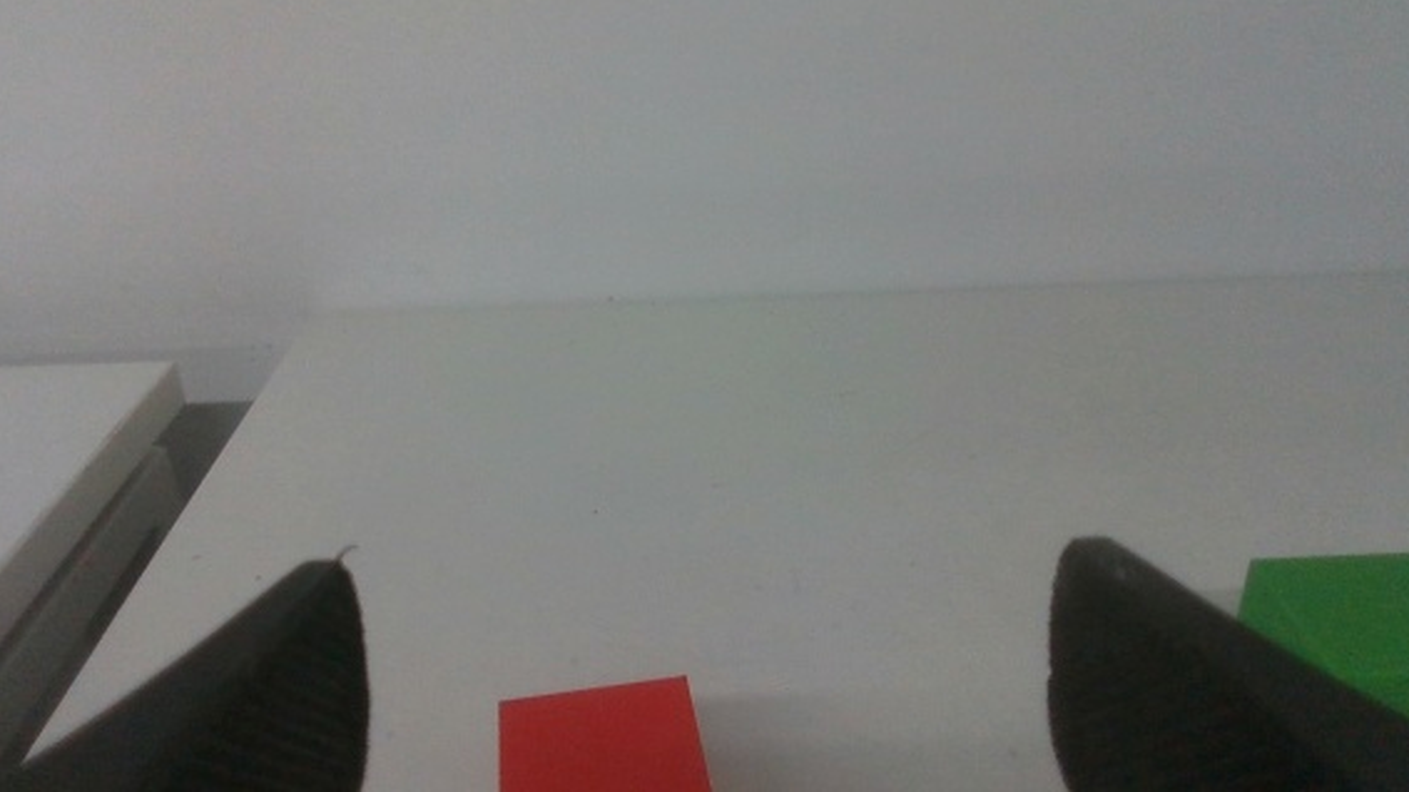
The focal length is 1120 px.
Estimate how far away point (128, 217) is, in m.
0.62
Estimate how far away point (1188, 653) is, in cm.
9.0
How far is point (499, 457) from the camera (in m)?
0.50
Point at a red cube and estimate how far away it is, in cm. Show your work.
Position in the image: (598, 738)
Opposite edges: (499, 733), (700, 733)
Size in pixels = 700 - 499 = 201 px
Physical size ≈ 5.0 cm
Depth = focal length × physical size / size in pixels = 1120 × 5.0 / 201 = 27.9 cm
